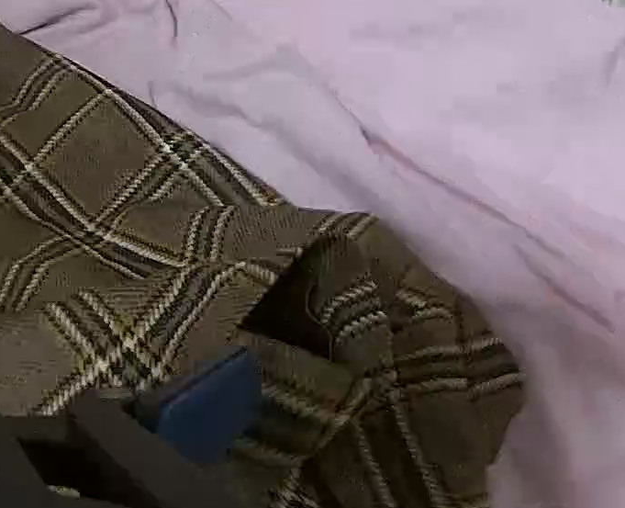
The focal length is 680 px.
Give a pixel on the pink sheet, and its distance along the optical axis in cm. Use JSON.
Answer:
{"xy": [514, 122], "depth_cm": 30.9}

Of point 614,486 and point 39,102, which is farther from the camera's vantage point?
point 39,102

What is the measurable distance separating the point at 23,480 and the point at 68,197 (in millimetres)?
229

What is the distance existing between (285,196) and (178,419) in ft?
0.662

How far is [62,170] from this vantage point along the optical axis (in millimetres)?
291

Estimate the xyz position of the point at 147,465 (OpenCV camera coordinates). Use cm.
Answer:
(-2.1, 2.5, 7.8)

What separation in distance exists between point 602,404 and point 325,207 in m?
0.142

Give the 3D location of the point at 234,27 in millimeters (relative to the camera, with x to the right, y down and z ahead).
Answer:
(-44, -117, 345)

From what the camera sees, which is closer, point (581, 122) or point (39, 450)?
point (39, 450)

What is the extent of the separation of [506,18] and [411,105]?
9.0 cm

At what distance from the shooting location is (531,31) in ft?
1.130

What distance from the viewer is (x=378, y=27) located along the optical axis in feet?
1.149

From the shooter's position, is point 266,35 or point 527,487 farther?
point 266,35

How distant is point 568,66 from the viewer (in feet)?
1.077

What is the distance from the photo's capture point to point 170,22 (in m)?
0.351

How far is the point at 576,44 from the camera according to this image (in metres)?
0.337

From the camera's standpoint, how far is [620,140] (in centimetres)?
29.3

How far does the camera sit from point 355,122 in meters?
0.307

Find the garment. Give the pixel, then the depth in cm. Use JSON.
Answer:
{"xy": [37, 214], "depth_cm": 28.3}
